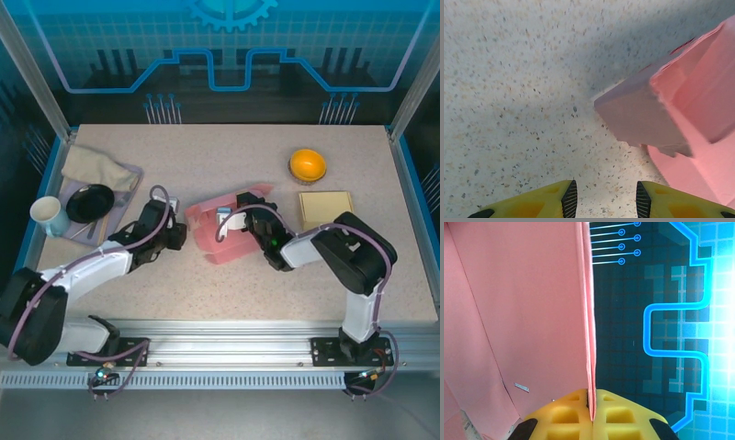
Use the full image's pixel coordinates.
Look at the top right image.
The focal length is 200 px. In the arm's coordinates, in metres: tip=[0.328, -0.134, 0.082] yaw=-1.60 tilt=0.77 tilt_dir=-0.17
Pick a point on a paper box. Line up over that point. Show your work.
Paper box: at (713, 99)
Spot straight below the gripper: (595, 185)
Gap right in the image ≈ 0.056 m
Gap up in the image ≈ 0.045 m
Image right, in the arm's axes = (cos(yaw), sin(yaw)) = (cos(-1.60), sin(-1.60)) = (-0.029, -1.000)
Image up, in the arm's axes = (-sin(yaw), cos(yaw)) = (1.000, -0.029)
Move = gap right * image right + gap up * image up = 0.056 * (-0.029, -1.000) + 0.045 * (1.000, -0.029) = (0.043, -0.057) m
New position = tip + move = (0.328, -0.134) + (0.043, -0.057) = (0.371, -0.191) m
Length of the move = sqrt(0.043^2 + (-0.057)^2) = 0.071 m
Lined up before the move (within 0.02 m)? 0.071 >= 0.02, so no
